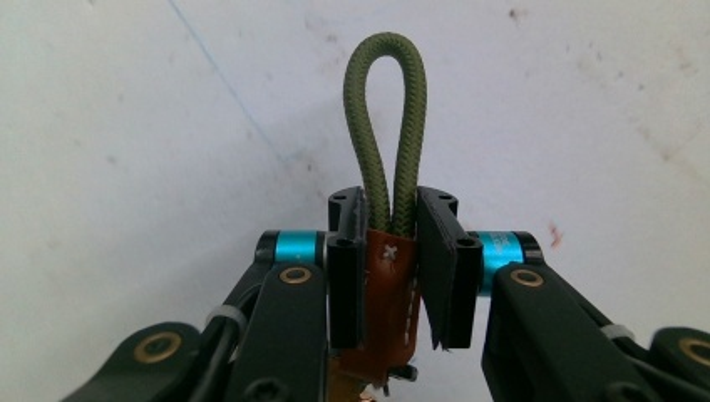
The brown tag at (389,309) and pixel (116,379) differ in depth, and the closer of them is pixel (116,379).
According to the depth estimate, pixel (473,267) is 7.5 cm from the camera.
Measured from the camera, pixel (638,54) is 22.5 cm away.
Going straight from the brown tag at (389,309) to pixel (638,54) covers 24.6 cm.
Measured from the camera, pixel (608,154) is 19.6 cm away.
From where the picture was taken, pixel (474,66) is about 20.2 cm away.
